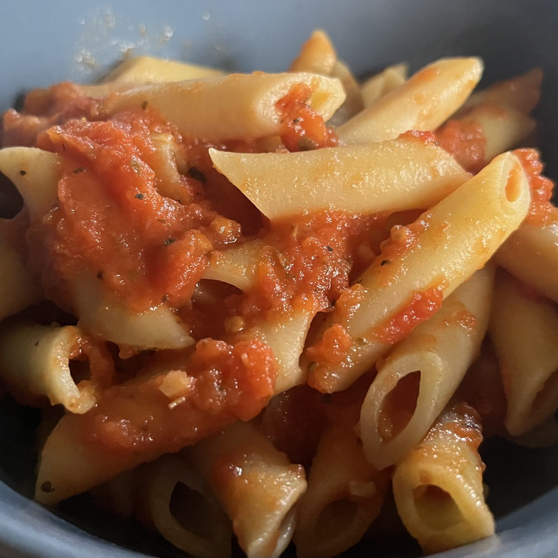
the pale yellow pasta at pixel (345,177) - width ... 1 centimetre
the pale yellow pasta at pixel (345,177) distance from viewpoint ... 16 centimetres
